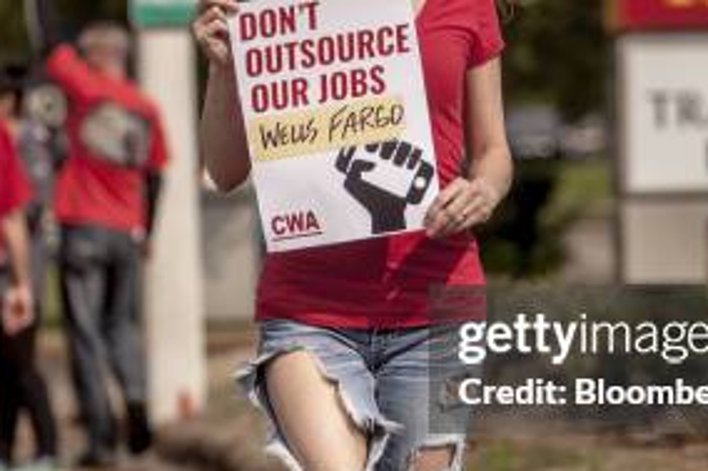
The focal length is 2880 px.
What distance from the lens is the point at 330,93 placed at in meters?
5.31

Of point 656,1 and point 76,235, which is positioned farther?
point 656,1

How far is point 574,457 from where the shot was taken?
10.9 meters

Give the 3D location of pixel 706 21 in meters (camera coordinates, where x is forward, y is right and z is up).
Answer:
(16.94, 2.07, 1.26)

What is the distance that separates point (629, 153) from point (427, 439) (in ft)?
39.1

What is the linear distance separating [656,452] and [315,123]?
5.81m

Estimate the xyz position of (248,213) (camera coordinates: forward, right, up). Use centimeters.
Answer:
(2186, -80, 17)

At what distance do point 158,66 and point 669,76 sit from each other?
3.90 meters

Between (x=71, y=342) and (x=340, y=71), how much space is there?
7.83 metres

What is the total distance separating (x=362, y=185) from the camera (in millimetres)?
5220

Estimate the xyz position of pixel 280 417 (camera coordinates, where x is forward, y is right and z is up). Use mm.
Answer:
(5231, -133, -330)

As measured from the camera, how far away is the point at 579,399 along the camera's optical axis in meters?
5.93

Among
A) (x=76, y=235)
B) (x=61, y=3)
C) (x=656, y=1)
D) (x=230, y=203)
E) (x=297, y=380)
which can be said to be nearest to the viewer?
(x=297, y=380)

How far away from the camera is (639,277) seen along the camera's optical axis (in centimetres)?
1662

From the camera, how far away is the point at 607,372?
5.93m

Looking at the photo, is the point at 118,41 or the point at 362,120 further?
the point at 118,41

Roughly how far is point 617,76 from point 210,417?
4.32m

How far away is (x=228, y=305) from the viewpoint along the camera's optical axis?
22246 mm

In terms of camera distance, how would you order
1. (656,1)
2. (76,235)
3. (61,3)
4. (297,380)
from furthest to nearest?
(61,3)
(656,1)
(76,235)
(297,380)

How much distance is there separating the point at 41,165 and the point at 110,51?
2.45 ft

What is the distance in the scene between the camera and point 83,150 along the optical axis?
12.6 m

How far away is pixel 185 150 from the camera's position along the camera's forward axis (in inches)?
573

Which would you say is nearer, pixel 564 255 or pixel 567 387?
pixel 567 387
